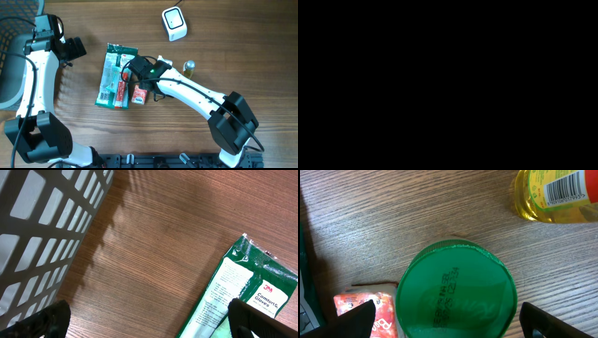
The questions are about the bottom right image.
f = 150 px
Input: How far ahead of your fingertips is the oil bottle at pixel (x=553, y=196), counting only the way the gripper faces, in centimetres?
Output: About 3.9 centimetres, forward only.
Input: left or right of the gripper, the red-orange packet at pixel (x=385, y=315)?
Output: Left, judging by the image.
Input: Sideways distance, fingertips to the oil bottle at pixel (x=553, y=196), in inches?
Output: Probably 2.9 inches right.
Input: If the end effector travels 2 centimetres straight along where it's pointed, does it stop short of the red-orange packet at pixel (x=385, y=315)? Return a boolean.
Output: True
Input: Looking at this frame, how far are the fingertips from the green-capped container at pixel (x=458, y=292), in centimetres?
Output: 2.2 centimetres in a straight line.
